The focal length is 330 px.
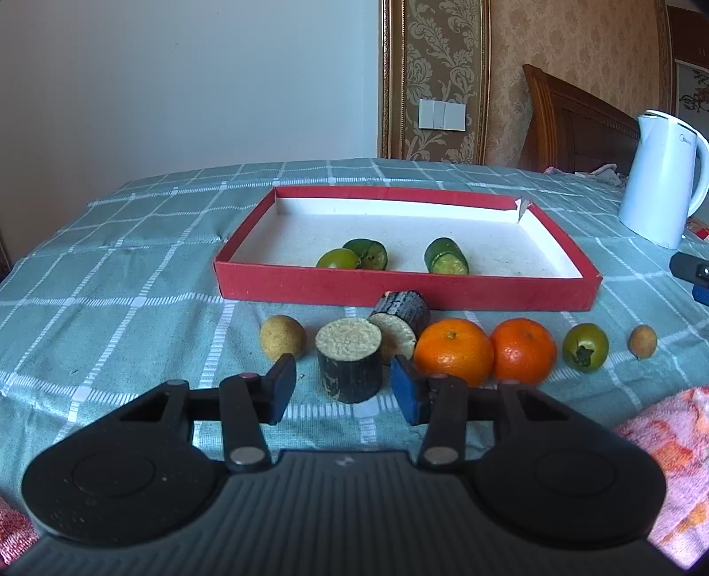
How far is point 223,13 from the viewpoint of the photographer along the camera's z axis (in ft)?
1.97

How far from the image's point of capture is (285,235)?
1.115 ft

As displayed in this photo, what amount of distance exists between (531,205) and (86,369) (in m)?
0.48

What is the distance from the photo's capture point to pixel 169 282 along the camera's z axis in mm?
267

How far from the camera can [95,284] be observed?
0.26 m

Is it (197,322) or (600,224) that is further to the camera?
(600,224)

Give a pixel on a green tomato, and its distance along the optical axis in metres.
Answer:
(337,259), 0.235 metres

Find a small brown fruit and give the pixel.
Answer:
(641, 340)

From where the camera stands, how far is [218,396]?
91mm

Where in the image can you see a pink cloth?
(669, 448)

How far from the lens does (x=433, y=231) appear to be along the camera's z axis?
34.9 centimetres

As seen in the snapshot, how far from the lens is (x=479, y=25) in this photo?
0.75 metres

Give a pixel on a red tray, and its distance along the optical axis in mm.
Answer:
(399, 281), 219 mm

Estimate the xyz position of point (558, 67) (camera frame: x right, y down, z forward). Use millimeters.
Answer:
(918, -917, 972)

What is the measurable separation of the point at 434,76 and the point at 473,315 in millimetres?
857

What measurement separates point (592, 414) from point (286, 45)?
938 millimetres

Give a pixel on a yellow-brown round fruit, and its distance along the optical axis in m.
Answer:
(282, 337), 0.182 m

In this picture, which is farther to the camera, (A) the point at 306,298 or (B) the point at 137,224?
(B) the point at 137,224

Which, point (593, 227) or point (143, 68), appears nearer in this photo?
point (593, 227)

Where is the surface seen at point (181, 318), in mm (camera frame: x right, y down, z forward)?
(-121, 28, 222)

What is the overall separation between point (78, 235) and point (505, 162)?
131.1 centimetres

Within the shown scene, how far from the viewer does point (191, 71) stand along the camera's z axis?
0.66 metres
